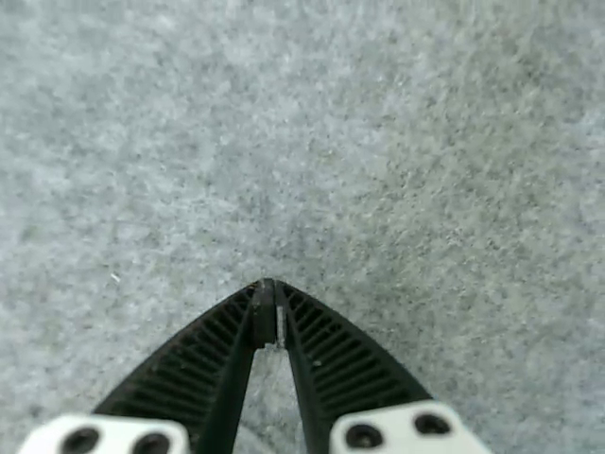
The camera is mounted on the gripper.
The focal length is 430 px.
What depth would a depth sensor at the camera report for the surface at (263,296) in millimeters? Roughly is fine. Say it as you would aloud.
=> one hundred thirteen millimetres
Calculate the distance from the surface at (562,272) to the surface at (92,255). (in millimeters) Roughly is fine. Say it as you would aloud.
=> one hundred thirty-four millimetres
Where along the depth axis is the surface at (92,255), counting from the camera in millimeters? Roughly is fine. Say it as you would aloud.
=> one hundred sixteen millimetres
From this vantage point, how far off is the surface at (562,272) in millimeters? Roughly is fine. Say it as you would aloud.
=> one hundred twenty-eight millimetres
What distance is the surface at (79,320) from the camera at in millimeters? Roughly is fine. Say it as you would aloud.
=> one hundred nineteen millimetres
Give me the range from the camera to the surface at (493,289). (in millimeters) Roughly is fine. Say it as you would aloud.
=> one hundred twenty-seven millimetres
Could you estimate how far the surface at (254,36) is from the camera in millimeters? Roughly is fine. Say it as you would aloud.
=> one hundred eight millimetres
